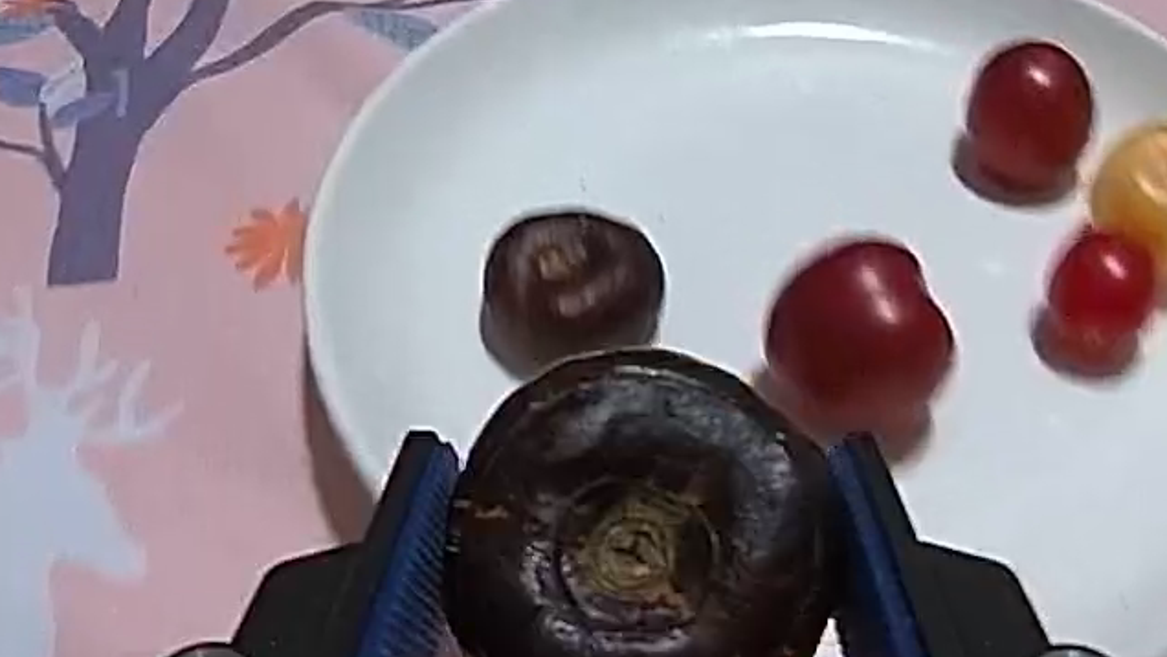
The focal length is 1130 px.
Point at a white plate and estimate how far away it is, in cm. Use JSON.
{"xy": [758, 100], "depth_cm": 33.8}
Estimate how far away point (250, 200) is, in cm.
31.6
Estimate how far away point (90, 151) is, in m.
0.336
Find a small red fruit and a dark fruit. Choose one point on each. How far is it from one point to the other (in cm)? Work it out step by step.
Small red fruit: pixel (1033, 109), depth ≈ 28.8 cm
Dark fruit: pixel (635, 522), depth ≈ 10.8 cm
Gap across the image ≈ 11.9 cm
Depth gap = 28.8 − 10.8 = 18.0 cm
Distance = √(gap across the image² + depth gap²) = √(11.9² + 18.0²) = 21.6 cm
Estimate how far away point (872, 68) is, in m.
0.347
